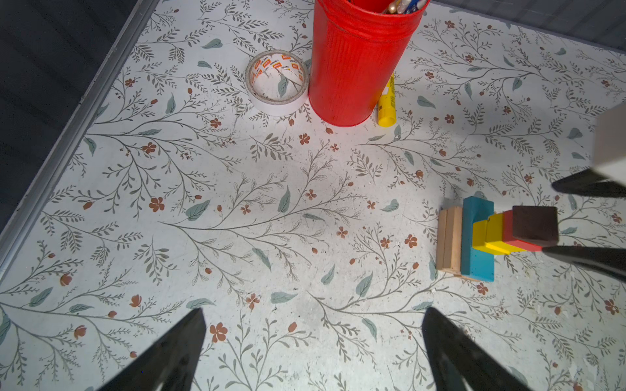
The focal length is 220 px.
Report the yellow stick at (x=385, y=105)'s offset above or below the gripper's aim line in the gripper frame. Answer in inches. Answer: 2in up
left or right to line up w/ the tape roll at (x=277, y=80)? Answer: Left
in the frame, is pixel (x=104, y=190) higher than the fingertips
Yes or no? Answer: Yes
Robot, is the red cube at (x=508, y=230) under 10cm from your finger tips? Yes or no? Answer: No
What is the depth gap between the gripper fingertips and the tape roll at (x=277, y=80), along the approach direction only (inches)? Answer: 13in
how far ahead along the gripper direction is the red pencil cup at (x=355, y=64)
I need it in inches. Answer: 8in
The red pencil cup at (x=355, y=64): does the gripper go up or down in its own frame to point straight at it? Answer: Up
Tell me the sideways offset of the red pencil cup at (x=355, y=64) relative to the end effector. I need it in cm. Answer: 5cm right
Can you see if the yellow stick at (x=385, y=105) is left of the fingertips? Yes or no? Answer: No
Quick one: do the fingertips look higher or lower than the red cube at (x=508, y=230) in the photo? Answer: Lower
